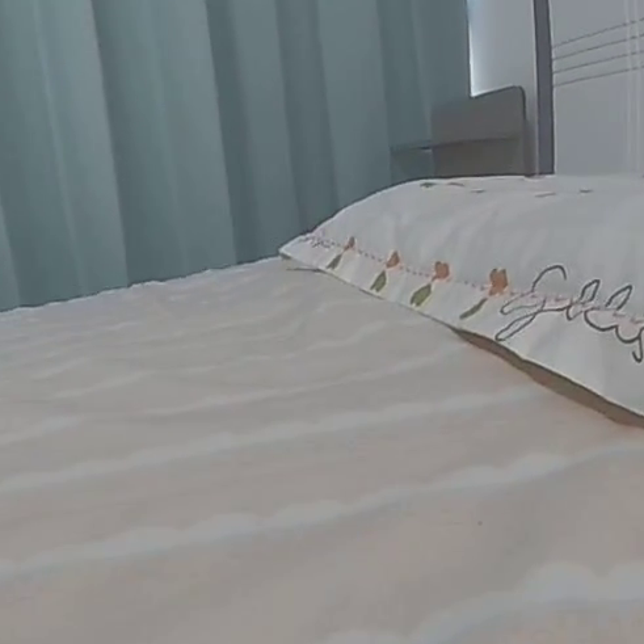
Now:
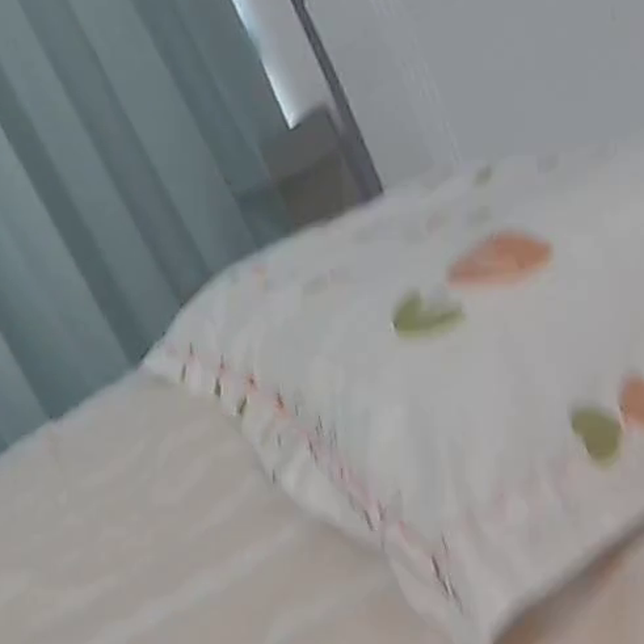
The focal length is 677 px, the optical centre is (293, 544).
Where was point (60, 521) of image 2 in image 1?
[181, 343]
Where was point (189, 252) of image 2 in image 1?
[327, 183]
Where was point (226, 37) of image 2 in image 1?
out of view
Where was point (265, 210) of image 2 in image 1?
[417, 170]
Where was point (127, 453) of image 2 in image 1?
[264, 309]
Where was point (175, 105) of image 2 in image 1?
[367, 37]
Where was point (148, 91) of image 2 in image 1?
[348, 14]
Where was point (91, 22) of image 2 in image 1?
out of view
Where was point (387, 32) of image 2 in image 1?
[627, 31]
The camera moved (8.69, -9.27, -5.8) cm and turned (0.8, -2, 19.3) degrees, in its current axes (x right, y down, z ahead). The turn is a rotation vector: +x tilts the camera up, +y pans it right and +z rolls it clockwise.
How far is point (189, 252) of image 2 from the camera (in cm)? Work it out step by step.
Same point in image 1: (327, 183)
Lens distortion: too large to triangulate
Depth by eye ≈ 131.0 cm
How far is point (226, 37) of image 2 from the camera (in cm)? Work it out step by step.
Same point in image 1: out of view, so can't triangulate
Depth by eye ≈ 112.4 cm
